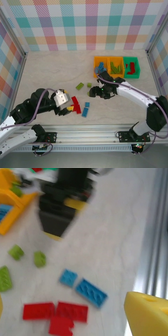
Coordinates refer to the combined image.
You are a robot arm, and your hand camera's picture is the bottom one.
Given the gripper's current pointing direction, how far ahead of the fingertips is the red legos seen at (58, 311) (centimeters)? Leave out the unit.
15.2
